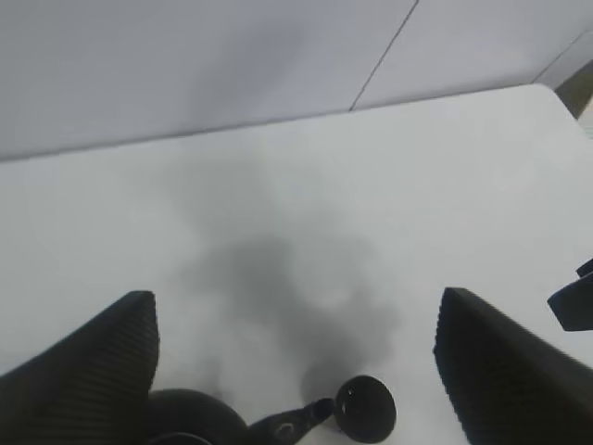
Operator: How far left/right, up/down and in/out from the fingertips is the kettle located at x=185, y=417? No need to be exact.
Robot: Left by 7 cm, down by 17 cm and forward by 14 cm.
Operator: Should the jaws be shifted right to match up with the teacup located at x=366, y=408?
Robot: Yes.
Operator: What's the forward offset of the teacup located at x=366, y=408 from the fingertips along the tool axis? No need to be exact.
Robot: 21 cm.
